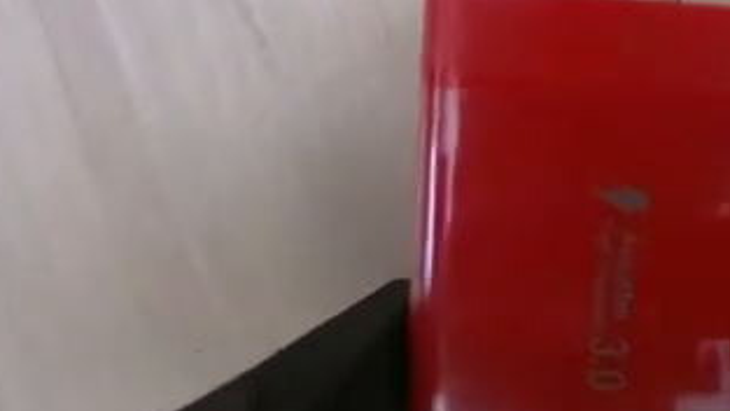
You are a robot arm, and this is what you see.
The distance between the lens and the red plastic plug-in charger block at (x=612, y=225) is 81 millimeters.
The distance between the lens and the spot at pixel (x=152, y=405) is 129 millimeters.
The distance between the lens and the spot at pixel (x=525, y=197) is 83 millimeters.
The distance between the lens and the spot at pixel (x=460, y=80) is 82 millimeters.
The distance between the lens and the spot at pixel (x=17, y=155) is 125 millimeters.
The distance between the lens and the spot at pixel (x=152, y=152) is 121 millimeters.
